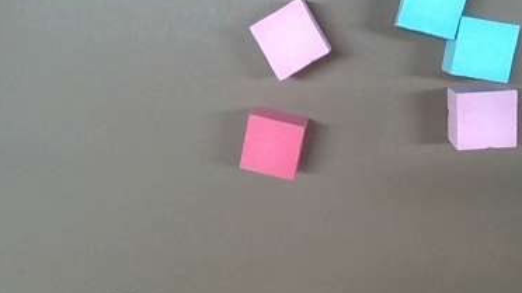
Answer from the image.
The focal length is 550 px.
> Would the pink block near (x=289, y=35) be narrow enough to fit between fingers spread 0.038 m apart?
(A) No
(B) Yes
A
> Seen from the wrist camera, is moving the matte pink foam cube near (x=482, y=121) toward the pink block near (x=289, y=35) a move to the right or to the left?
(A) right
(B) left
B
> Centring the cyan block near (x=482, y=49) horizontally in the frame: does it need to travel right or left?
(A) right
(B) left
B
> Which direction on screen, down or up, brings the matte pink foam cube near (x=482, y=121) to the cyan block near (x=482, y=49)?
(A) up
(B) down
A
> The pink block near (x=289, y=35) is the goal: which vertical direction on screen gets the matte pink foam cube near (x=482, y=121) there?
(A) up
(B) down
A
